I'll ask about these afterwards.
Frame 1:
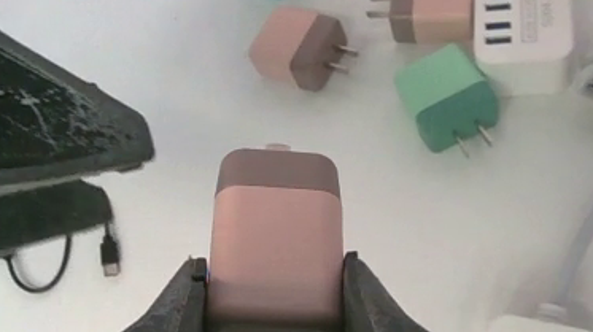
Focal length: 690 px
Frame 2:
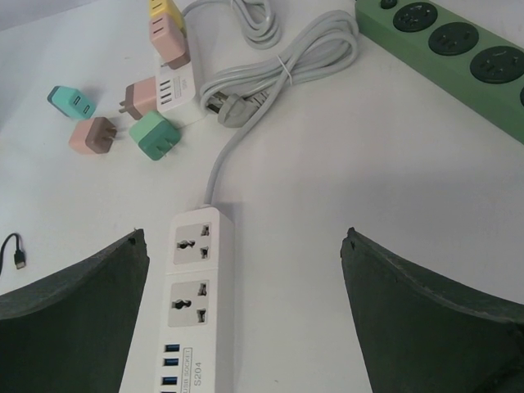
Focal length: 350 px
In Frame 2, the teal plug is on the left.
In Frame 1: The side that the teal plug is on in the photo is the right.
